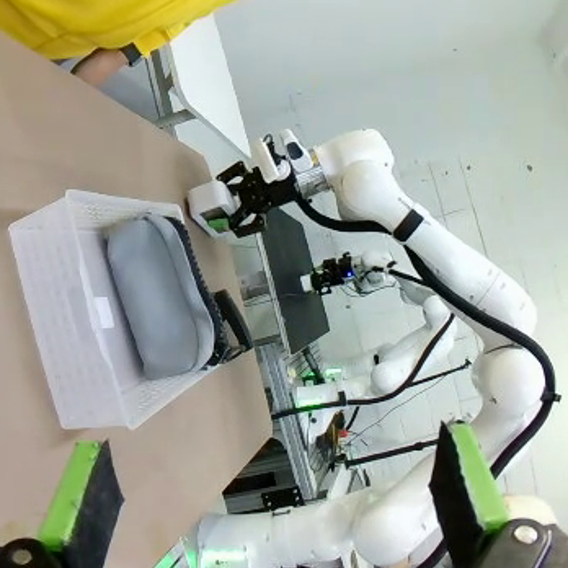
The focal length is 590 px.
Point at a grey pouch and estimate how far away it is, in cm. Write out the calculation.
Pixel: (155, 292)
Opposite edges: (150, 215), (201, 367)
Size in the image = √((201 - 150)² + (367 - 215)²) = 160 px
Actual size ≈ 18.3 cm
Depth = focal length × actual size / size in the image = 590 × 18.3 / 160 = 67.5 cm
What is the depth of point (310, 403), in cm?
207.1
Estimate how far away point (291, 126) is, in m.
3.711
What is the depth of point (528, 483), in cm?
312.4
